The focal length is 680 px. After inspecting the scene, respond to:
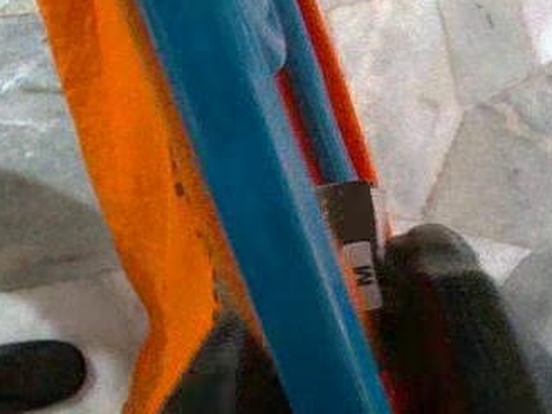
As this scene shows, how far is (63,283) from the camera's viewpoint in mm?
718

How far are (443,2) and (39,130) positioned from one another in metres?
0.511

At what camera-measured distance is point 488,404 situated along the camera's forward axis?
57 mm

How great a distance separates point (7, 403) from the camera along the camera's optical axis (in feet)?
2.195

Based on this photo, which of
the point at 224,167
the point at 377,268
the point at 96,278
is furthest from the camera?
the point at 96,278

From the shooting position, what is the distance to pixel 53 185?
28.96 inches

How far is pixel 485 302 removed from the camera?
69 millimetres

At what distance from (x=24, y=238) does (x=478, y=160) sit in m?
0.521

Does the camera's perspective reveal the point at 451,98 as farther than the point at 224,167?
Yes

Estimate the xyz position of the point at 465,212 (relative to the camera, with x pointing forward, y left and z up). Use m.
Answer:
(0.796, -0.227, -0.007)

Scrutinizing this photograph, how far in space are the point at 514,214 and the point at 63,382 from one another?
1.768ft

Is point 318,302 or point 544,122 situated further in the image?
point 544,122

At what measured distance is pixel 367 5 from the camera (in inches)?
33.26

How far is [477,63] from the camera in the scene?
848 millimetres

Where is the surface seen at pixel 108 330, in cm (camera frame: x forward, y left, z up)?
(71.4, 17.1, -12.8)

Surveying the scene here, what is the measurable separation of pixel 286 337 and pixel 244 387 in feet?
0.034

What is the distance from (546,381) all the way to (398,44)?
0.817 metres

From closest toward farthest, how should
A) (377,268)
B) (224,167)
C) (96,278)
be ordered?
(224,167) → (377,268) → (96,278)

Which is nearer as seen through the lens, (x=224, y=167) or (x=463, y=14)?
(x=224, y=167)

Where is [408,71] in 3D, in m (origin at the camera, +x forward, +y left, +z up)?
(0.830, -0.163, 0.167)

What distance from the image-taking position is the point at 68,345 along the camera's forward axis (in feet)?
2.296

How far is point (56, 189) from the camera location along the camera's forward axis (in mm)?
735

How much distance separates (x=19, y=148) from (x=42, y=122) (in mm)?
37
